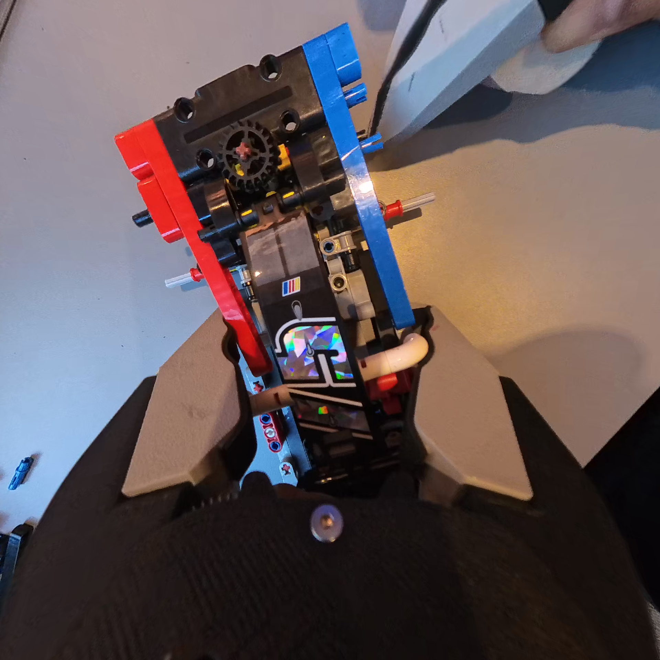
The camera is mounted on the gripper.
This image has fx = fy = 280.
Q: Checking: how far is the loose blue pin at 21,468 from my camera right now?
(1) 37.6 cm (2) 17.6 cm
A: (2) 17.6 cm
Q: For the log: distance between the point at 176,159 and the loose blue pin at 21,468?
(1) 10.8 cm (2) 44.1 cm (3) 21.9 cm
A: (3) 21.9 cm
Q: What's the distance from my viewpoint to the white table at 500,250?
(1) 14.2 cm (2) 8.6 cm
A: (1) 14.2 cm
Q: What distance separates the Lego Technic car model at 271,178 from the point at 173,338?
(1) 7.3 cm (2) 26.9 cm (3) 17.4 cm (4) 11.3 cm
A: (4) 11.3 cm
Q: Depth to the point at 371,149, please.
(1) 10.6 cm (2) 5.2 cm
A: (1) 10.6 cm
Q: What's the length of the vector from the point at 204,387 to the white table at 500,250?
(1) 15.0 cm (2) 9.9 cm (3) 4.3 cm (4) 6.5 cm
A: (1) 15.0 cm
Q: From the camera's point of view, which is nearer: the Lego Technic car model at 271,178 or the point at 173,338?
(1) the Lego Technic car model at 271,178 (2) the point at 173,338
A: (1) the Lego Technic car model at 271,178
